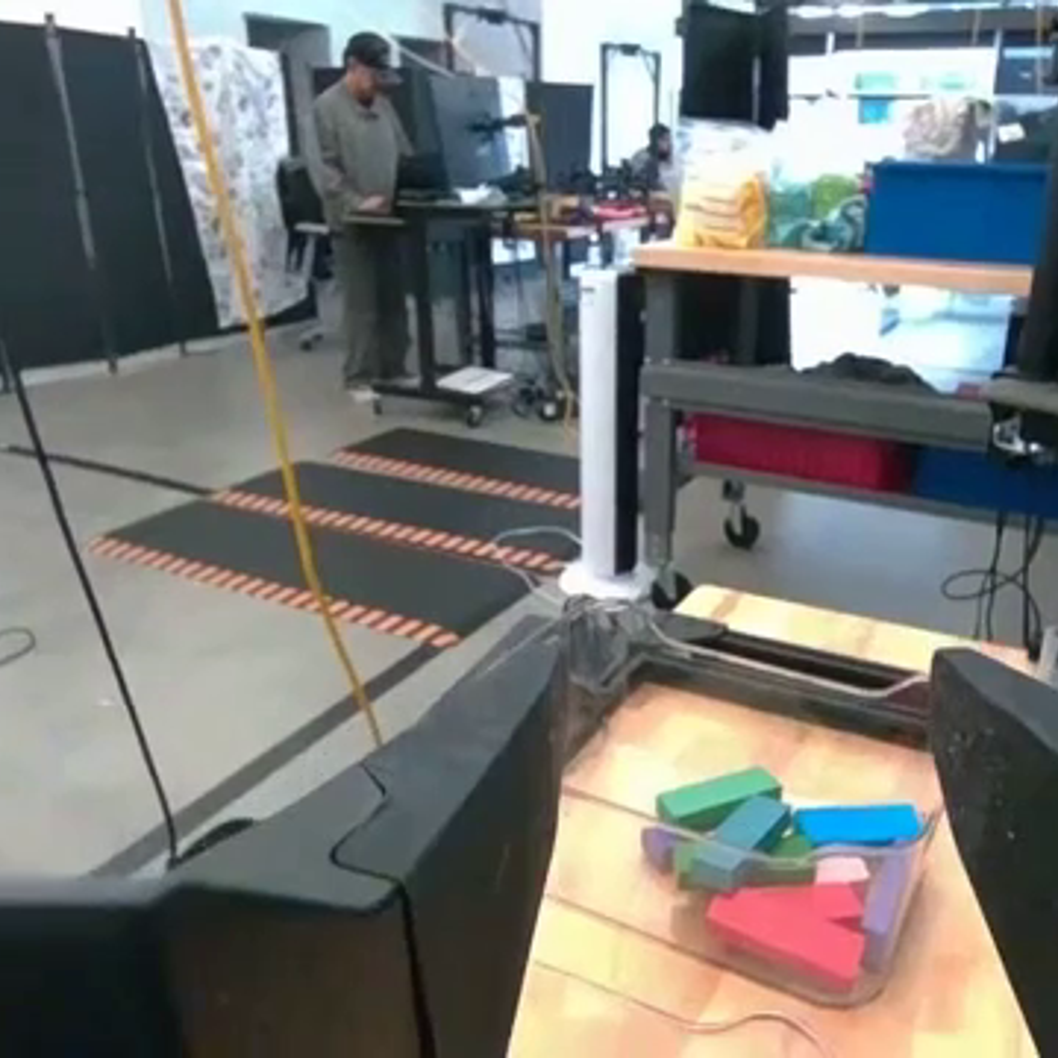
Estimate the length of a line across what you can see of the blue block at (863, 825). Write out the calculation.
Physical size: about 7.0 cm
Endpoints: (798, 829), (918, 822)
Size in the image = sqrt((918 - 798)^2 + (829 - 822)^2) = 120 px
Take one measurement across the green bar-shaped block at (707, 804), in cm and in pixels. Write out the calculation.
Physical size: about 7.5 cm
Endpoints: (658, 818), (780, 786)
Size in the image = sqrt((780 - 658)^2 + (818 - 786)^2) = 126 px
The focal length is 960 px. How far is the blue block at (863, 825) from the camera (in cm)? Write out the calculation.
Depth = focal length * physical size / size in the image = 960 * 7.0 / 120 = 56.0 cm
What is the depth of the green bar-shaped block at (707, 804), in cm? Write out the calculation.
Depth = focal length * physical size / size in the image = 960 * 7.5 / 126 = 57.1 cm
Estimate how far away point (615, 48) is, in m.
4.886
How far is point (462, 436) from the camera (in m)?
4.181
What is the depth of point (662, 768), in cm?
62.4
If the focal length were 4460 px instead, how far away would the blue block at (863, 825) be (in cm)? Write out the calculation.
Depth = focal length * physical size / size in the image = 4460 * 7.0 / 120 = 260.2 cm
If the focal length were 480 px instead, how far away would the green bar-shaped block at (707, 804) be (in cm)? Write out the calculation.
Depth = focal length * physical size / size in the image = 480 * 7.5 / 126 = 28.6 cm
